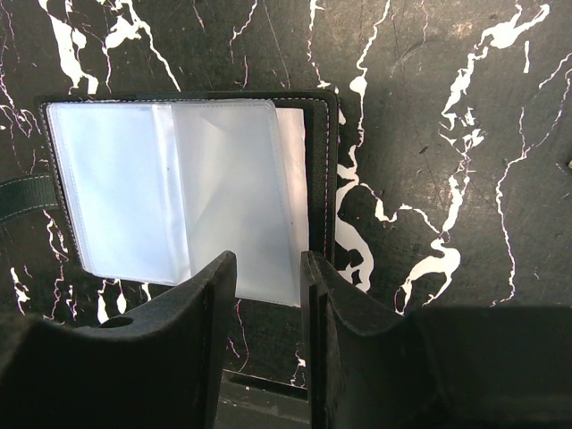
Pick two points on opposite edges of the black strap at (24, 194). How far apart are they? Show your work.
Physical size ≈ 2.1 cm
Edge pixels: (19, 177), (29, 212)
Size in pixels = √((29 − 19)² + (212 − 177)²) = 36 px
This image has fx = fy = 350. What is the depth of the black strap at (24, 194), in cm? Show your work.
Depth = focal length × physical size ÷ size in pixels = 350 × 2.1 ÷ 36 = 20.4 cm
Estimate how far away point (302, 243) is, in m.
0.170
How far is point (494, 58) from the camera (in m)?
0.136
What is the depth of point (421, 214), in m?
0.163
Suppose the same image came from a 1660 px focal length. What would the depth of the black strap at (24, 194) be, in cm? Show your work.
Depth = focal length × physical size ÷ size in pixels = 1660 × 2.1 ÷ 36 = 96.8 cm
